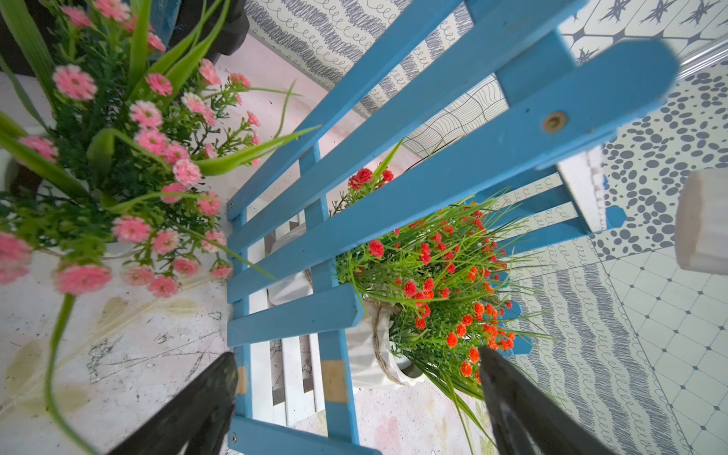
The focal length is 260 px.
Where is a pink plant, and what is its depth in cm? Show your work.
Position in the image: (74, 82)
Endpoints: (66, 95), (82, 71)
Apparent span = sqrt((82 - 66)^2 + (95 - 71)^2) = 29 px
Physical span: about 1.0 cm
Depth = focal length * physical span / apparent span = 260 * 1.0 / 29 = 9.0 cm
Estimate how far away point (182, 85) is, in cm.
13.7
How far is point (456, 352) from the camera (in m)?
0.20
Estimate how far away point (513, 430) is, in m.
0.08
